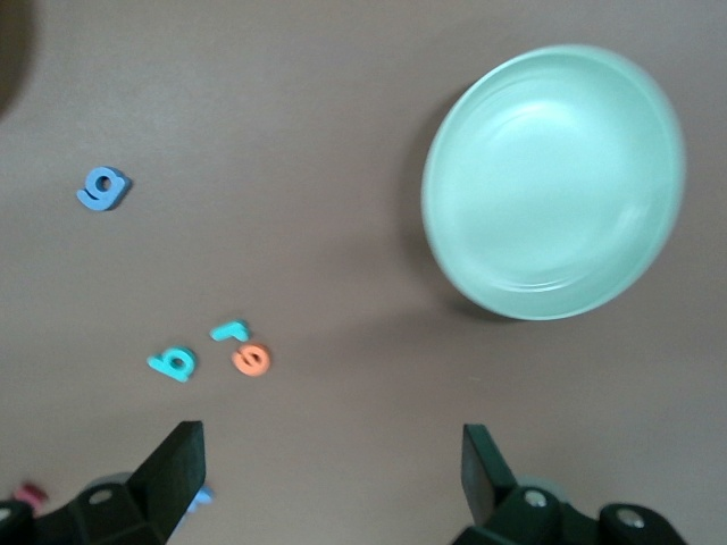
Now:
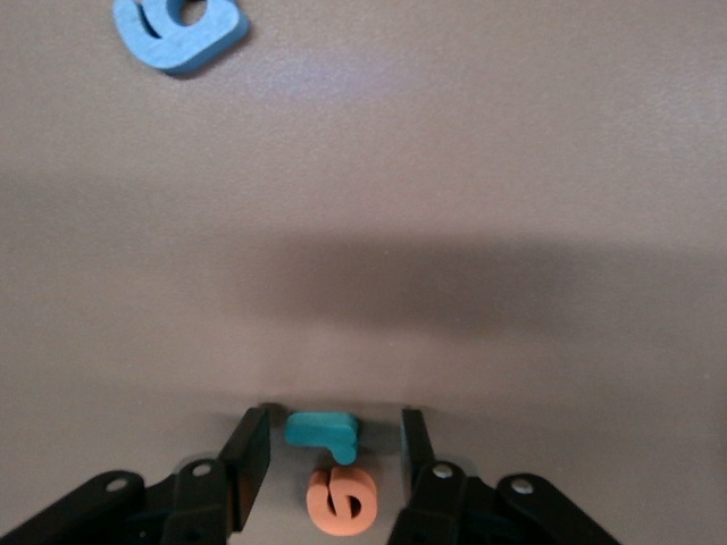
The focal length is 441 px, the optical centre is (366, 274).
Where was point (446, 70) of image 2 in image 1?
[212, 167]
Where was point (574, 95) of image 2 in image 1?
[265, 157]
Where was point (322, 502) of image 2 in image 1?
[239, 359]
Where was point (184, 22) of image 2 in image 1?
[105, 190]
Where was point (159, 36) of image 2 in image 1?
[97, 198]
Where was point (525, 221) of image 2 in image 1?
[270, 211]
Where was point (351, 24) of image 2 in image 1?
[168, 164]
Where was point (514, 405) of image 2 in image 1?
[305, 288]
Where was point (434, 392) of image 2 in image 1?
[269, 295]
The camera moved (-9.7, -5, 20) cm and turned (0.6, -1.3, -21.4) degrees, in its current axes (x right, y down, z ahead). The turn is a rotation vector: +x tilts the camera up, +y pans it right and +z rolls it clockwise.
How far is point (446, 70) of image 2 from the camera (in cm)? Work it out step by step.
In image 1: (212, 167)
Lens distortion: small
With the camera's turn undone = (212, 167) rotated by (-0.6, 1.3, 21.4) degrees = (272, 126)
Disparity in x = 272 - 446 = -174 px
Pixels from centre = 272 - 366 = -94 px
Depth = (focal length · move right - pixels from centre · move ahead) / disparity = (441 · (-9.7) - (-94) · 20) / (-174) = (-4277.7 - (-1880)) / (-174) = -2397.7 / (-174) = 13.8 cm
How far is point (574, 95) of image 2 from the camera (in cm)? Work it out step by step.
In image 1: (265, 157)
Lens distortion: small
With the camera's turn undone = (265, 157) rotated by (-0.6, 1.3, 21.4) degrees = (324, 136)
Disparity in x = 324 - 574 = -250 px
Pixels from centre = 324 - 366 = -42 px
Depth = (focal length · move right - pixels from centre · move ahead) / disparity = (441 · (-9.7) - (-42) · 20) / (-250) = (-4277.7 - (-840)) / (-250) = -3437.7 / (-250) = 13.8 cm
